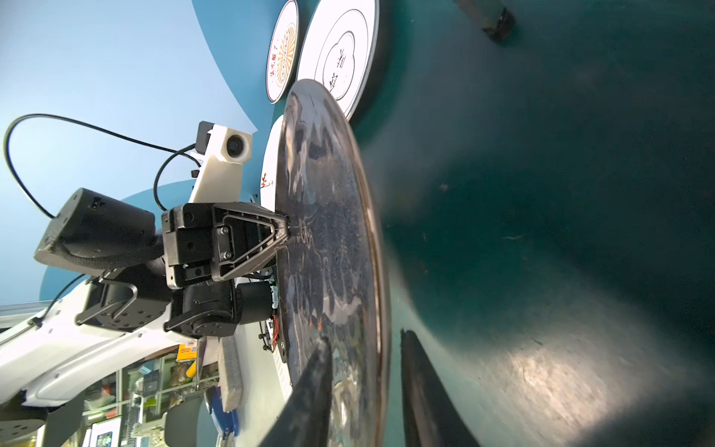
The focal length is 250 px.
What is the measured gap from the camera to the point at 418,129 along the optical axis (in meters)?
0.21

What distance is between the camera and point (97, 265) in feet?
0.76

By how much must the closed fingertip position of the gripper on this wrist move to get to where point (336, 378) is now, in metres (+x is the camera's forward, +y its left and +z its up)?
(0.023, 0.011, -0.024)

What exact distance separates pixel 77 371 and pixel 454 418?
537mm

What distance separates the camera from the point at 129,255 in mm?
240

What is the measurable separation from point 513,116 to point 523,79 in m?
0.02

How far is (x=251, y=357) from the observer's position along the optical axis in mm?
549

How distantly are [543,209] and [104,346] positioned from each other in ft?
1.71

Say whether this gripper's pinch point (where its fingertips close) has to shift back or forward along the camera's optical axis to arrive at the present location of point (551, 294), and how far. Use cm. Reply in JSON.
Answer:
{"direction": "forward", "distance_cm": 3.5}

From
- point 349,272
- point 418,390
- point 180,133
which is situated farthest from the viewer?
point 180,133

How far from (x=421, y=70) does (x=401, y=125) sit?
1.72 inches

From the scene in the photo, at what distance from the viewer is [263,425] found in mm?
457

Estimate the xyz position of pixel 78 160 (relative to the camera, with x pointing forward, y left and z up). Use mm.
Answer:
(468, 525, 83)

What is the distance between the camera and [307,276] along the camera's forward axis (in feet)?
0.55

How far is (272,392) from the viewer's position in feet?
1.43

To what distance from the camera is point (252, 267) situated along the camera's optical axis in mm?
216

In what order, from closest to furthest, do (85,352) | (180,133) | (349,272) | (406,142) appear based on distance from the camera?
(349,272) → (406,142) → (85,352) → (180,133)

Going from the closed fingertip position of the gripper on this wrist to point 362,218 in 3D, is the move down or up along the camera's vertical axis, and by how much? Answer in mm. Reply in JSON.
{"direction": "up", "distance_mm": 48}

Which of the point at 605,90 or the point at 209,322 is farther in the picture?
the point at 209,322

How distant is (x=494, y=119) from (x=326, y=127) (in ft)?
0.36

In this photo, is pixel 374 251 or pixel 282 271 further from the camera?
pixel 282 271

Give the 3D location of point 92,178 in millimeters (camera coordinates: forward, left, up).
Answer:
(487, 518, 54)

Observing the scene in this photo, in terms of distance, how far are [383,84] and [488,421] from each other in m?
0.26

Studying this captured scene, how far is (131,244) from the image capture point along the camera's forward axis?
0.781 feet

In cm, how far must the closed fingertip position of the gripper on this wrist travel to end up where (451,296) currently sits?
10.3

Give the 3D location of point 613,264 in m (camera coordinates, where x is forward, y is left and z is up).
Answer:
(0.112, -0.115, -0.023)
